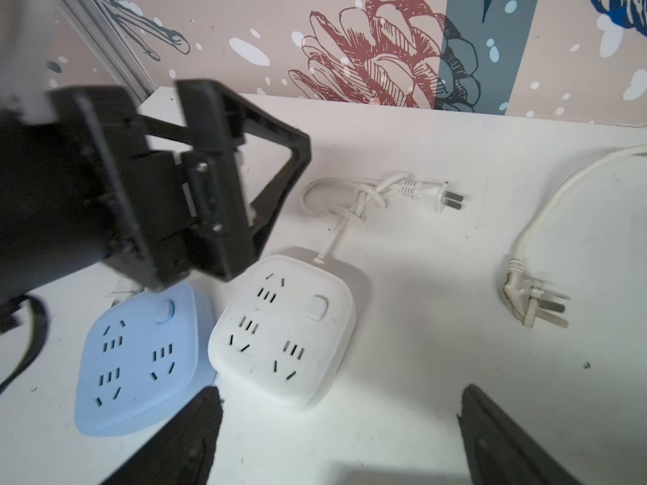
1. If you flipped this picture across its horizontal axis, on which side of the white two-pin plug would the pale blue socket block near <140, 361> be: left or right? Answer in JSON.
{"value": "left"}
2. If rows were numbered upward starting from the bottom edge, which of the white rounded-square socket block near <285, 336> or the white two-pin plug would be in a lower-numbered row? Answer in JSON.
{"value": "the white rounded-square socket block"}
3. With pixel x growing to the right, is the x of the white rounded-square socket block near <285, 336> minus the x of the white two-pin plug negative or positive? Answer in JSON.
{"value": "negative"}
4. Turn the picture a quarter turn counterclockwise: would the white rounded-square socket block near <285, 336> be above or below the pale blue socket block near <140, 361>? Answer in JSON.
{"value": "above"}
